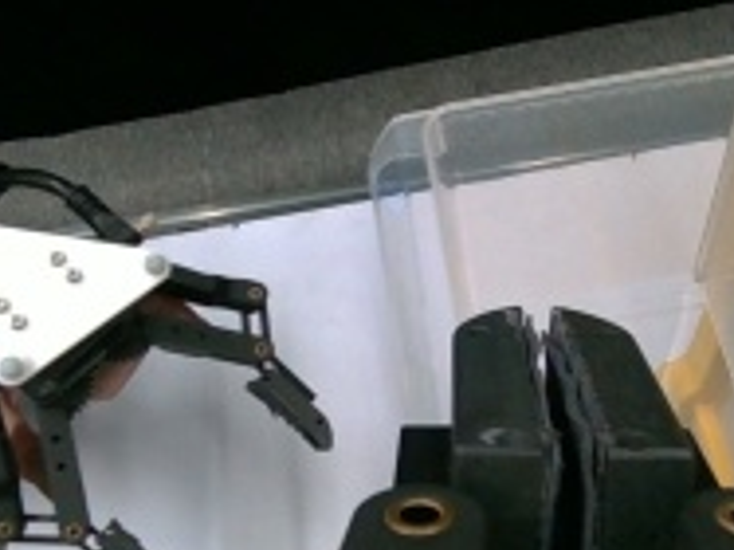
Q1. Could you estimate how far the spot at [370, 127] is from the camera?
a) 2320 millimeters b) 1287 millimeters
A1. b

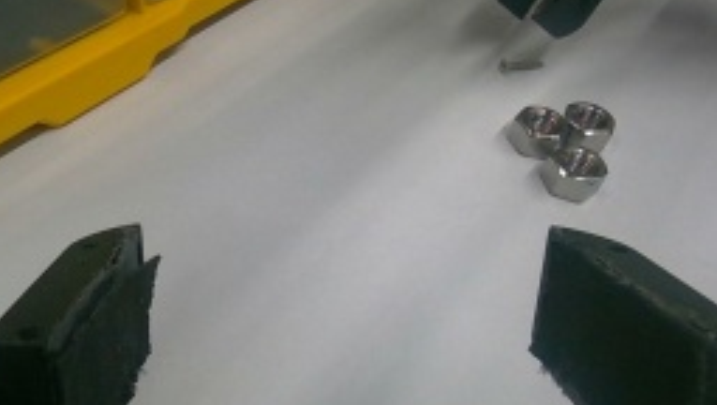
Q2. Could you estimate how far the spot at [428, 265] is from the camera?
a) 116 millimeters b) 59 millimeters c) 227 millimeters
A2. c

